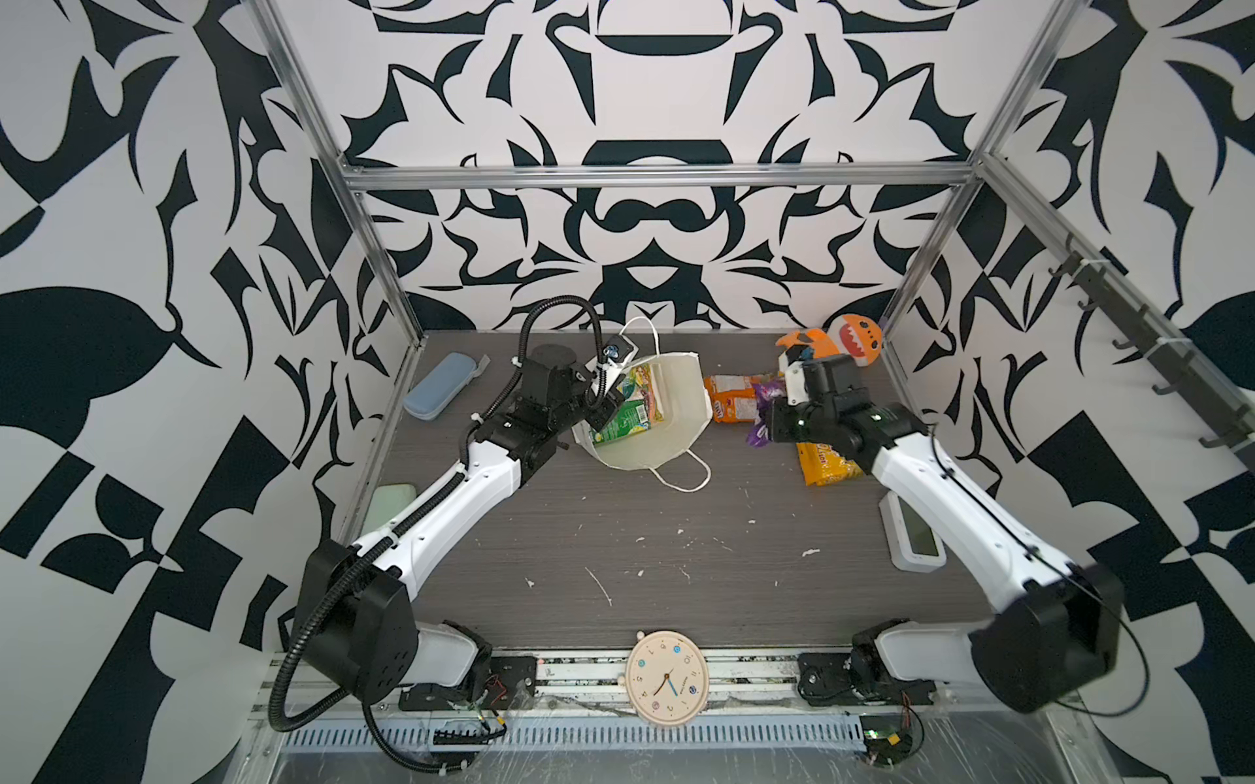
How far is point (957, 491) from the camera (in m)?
0.49
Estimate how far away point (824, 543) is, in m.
0.88
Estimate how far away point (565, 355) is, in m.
0.63
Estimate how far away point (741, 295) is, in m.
1.21
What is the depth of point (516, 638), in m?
0.80
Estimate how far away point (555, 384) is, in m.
0.61
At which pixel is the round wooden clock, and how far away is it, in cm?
(660, 664), 74.9 cm
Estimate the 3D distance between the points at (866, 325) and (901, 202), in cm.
26.5
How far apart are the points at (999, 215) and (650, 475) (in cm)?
77.6
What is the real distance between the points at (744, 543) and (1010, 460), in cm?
48.9
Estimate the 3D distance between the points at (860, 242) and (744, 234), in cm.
25.6
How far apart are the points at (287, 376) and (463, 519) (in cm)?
53.0
